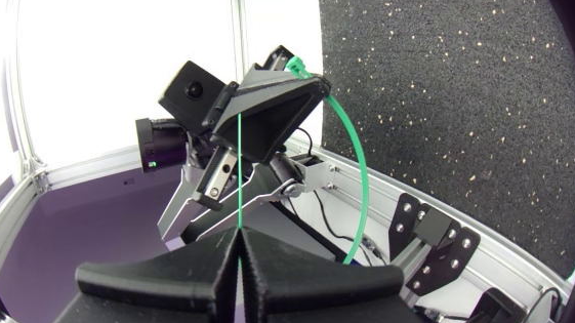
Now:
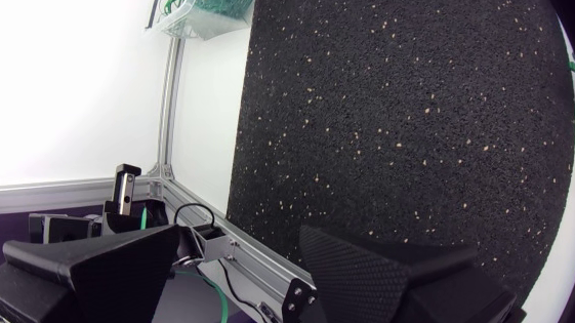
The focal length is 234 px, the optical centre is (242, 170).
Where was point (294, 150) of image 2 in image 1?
[385, 61]
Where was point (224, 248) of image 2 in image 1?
[324, 177]
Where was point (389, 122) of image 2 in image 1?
[466, 24]
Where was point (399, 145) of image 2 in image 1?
[479, 44]
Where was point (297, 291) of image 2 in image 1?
[406, 207]
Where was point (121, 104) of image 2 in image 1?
[192, 56]
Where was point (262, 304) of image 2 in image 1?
[363, 235]
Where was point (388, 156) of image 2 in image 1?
[473, 55]
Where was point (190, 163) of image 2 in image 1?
hidden
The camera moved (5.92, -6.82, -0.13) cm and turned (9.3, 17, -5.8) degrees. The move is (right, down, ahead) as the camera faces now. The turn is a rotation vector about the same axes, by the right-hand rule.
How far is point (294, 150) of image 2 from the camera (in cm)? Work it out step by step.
Match in image 1: (385, 61)
Lens distortion: too large to triangulate
Depth by eye ≈ 37.3 cm
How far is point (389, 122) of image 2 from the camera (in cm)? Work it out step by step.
Match in image 1: (466, 24)
Lens distortion: too large to triangulate
Depth by eye ≈ 25.0 cm
